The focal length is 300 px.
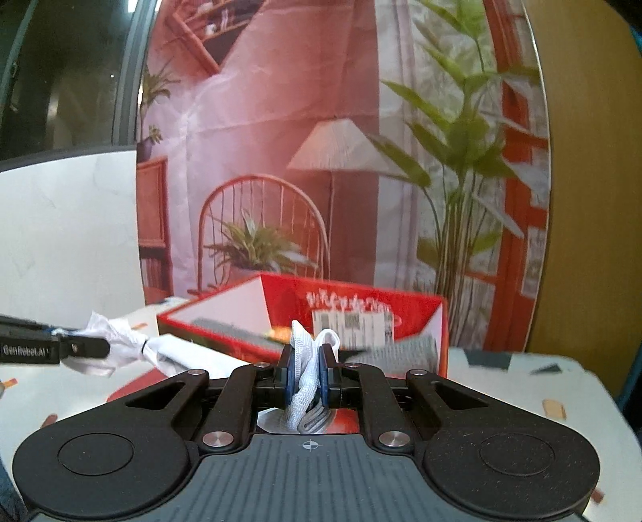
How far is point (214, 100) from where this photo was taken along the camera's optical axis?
73.8 centimetres

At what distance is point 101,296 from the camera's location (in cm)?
109.8

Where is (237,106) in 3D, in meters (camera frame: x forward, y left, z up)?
(0.715, 0.197, 0.479)

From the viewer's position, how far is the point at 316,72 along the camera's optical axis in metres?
0.61

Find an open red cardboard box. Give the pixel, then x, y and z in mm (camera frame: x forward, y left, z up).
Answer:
(401,305), at (424, -135, -37)

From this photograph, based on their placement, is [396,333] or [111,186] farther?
[111,186]

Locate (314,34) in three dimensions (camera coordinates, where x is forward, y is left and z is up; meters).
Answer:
(0.578, -0.015, 0.628)

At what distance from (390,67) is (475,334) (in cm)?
64.4

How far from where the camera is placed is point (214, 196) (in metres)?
0.81

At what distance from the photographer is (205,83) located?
0.74m

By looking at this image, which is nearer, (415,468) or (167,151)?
(415,468)

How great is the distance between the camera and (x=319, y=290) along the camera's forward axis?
475 mm

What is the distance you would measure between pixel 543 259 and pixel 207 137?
93.2cm

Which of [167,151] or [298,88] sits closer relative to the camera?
[298,88]

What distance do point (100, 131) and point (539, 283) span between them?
1.76 metres

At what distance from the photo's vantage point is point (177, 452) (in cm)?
4.9

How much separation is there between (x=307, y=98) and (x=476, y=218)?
0.48 m

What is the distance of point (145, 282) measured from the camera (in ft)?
3.37
